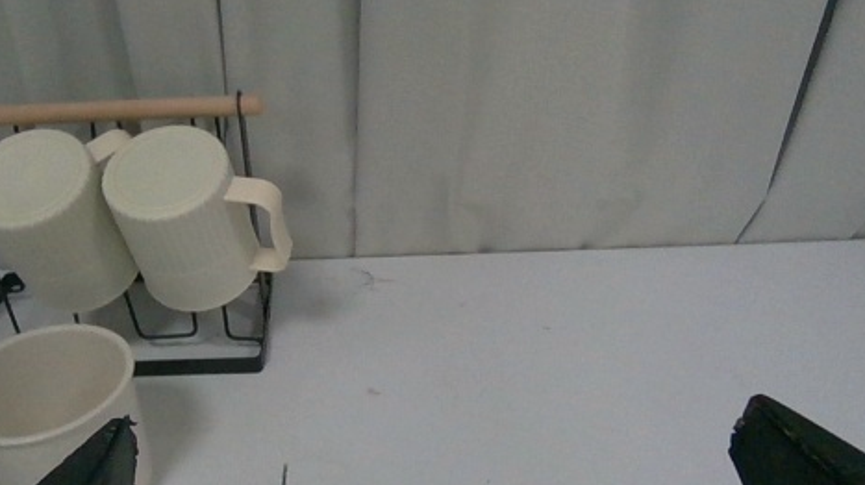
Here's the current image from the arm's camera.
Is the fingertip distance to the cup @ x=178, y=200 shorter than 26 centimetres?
No
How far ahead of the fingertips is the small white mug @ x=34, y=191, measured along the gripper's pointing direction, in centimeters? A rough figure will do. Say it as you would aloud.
Thirty-one centimetres
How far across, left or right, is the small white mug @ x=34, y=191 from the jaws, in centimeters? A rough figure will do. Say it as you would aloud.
Left by nineteen centimetres
